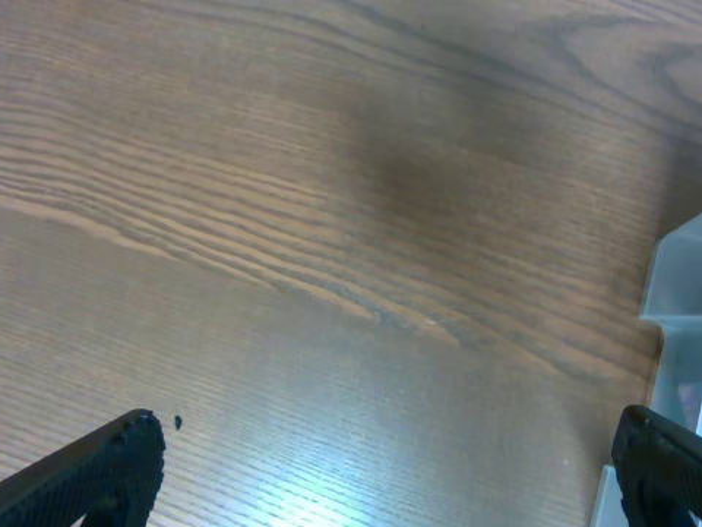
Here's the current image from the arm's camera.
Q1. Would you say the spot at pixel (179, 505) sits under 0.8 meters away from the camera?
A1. yes

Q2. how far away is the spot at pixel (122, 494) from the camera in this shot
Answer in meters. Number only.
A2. 0.085

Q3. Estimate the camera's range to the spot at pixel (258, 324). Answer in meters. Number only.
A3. 0.349

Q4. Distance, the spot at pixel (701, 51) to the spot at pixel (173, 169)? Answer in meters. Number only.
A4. 0.427

